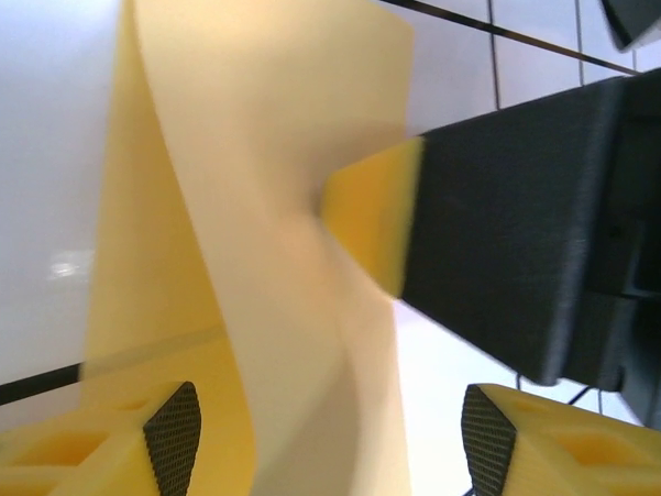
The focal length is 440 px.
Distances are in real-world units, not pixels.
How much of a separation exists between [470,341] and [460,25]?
5.76 inches

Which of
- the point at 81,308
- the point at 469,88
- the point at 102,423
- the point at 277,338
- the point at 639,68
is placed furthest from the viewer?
the point at 639,68

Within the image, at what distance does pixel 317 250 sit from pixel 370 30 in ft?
0.256

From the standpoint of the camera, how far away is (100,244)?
95 millimetres

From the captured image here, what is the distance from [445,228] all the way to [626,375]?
1.93 inches

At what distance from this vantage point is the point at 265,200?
12.2cm

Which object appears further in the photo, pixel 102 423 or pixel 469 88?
pixel 469 88

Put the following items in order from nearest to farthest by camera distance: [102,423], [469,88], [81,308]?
1. [102,423]
2. [81,308]
3. [469,88]

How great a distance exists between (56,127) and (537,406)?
110 mm

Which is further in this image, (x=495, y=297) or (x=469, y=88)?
(x=469, y=88)

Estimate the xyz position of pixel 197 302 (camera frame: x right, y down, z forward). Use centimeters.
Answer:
(-3.4, 1.4, 11.0)

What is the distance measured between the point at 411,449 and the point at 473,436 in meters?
0.082

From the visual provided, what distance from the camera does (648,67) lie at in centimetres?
34.3

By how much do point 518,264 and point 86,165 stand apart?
0.303ft

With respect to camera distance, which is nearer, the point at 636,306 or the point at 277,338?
the point at 636,306

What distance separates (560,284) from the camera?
0.082 metres

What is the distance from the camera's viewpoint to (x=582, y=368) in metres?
0.088

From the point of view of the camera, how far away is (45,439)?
6.9cm

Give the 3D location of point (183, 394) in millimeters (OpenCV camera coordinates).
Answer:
(-30, 30, 88)

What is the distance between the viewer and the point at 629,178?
8.3cm

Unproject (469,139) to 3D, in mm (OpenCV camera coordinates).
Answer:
(27, -21, 85)

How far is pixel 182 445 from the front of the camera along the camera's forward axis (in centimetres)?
8.7

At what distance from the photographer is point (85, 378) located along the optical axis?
9.3 cm
